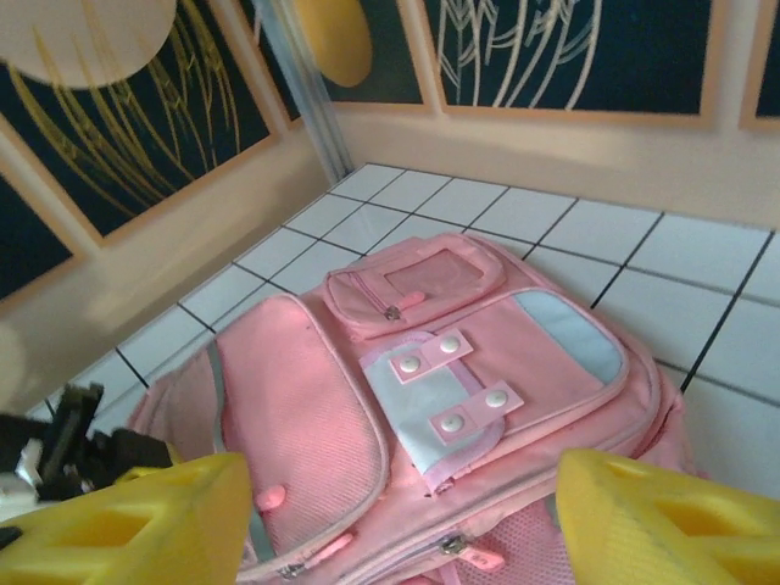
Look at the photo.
Is the horizontal gap from the grey reflective strip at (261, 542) to the left edge bigger than half the image width? no
Seen from the wrist camera, should the robot steer its gripper right or left to retreat from the grey reflective strip? right
